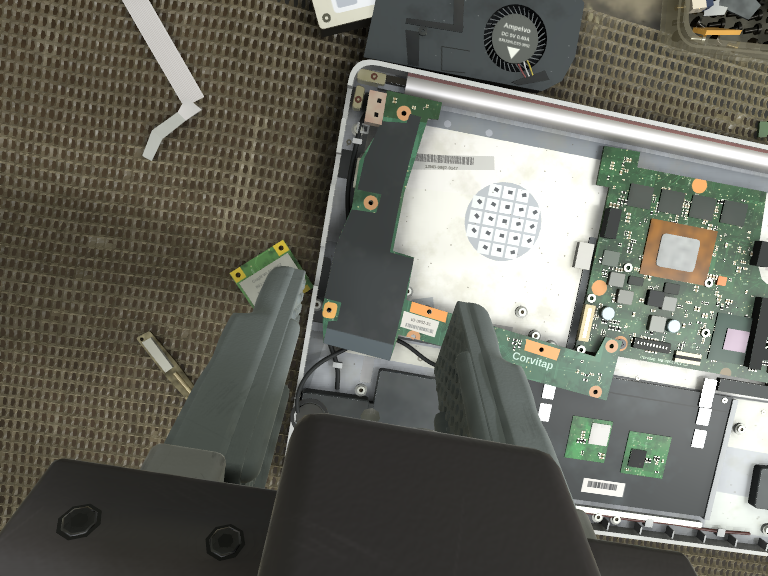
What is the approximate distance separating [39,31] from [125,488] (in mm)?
238

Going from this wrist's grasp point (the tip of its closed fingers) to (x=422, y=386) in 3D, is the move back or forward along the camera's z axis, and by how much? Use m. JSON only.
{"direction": "forward", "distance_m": 0.072}

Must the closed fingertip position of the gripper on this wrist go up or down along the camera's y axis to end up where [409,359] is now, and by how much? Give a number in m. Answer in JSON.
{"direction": "down", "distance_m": 0.023}

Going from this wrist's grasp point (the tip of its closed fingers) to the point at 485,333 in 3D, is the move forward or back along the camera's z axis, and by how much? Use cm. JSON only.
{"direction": "back", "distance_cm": 2.0}

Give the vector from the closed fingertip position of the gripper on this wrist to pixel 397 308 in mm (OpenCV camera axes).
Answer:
(10, -1, 65)

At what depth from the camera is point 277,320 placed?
123mm

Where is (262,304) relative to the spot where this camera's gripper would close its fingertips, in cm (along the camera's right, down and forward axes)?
(-2.8, -0.7, -3.0)

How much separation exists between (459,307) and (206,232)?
5.43 inches

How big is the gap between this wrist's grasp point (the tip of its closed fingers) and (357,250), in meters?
0.07

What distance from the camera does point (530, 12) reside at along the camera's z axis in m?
0.22

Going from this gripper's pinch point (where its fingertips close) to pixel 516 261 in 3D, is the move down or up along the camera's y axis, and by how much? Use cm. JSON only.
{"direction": "up", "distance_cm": 2.3}

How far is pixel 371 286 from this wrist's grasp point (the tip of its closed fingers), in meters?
0.06

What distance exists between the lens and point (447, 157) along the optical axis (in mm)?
225

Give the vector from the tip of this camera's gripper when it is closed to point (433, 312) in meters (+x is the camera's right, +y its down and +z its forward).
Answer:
(0.026, 0.000, 0.067)

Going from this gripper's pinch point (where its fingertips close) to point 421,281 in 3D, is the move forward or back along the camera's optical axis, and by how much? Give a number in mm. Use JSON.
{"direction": "forward", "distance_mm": 72}

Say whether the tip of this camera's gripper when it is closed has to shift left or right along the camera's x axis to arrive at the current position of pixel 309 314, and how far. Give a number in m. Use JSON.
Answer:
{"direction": "left", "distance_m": 0.030}

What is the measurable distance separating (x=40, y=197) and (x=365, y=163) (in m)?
0.15

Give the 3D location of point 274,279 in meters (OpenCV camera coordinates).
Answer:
(-0.031, -0.002, 0.139)

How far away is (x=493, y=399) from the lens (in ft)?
0.38

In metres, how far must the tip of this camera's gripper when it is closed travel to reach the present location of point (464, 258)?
0.09
